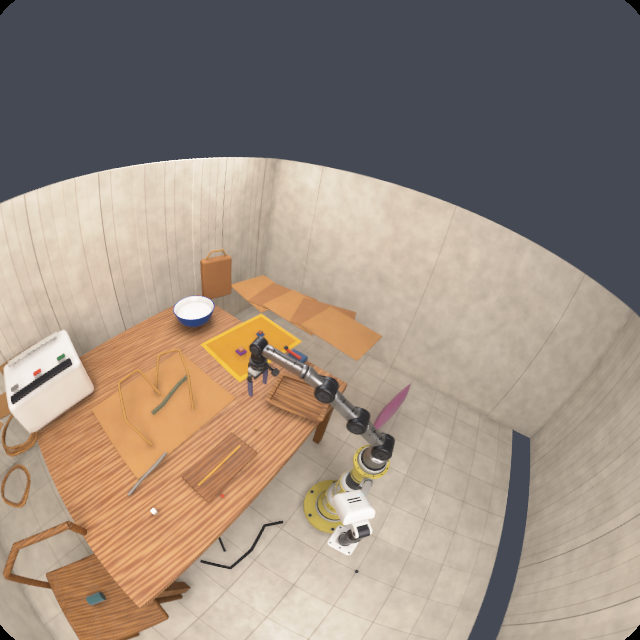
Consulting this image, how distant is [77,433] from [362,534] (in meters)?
1.521

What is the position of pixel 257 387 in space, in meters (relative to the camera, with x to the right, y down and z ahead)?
(-0.370, 0.399, 1.514)

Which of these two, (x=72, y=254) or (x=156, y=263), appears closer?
(x=72, y=254)

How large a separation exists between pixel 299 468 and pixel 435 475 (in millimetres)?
1168

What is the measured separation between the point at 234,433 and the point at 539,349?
8.525ft

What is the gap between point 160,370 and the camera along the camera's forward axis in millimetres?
1433

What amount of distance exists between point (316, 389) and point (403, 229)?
1.827m

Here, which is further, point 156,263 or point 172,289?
point 172,289

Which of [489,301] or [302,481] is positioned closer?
[302,481]

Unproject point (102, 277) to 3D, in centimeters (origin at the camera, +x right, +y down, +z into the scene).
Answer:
(-161.3, -31.5, 149.9)

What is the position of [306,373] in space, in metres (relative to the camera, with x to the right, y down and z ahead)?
(-0.046, 0.184, 0.902)

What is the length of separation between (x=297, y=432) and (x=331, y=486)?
496 mm

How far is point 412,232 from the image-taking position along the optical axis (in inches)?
85.30

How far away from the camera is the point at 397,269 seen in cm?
239.8

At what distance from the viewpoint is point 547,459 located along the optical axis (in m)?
1.699

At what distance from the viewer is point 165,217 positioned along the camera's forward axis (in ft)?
5.843

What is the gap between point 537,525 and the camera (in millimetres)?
1242

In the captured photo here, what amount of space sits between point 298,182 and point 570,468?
3.804 metres

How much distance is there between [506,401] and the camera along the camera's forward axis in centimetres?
227.6

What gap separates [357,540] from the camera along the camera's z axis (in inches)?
15.32

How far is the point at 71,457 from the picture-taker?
81.1cm
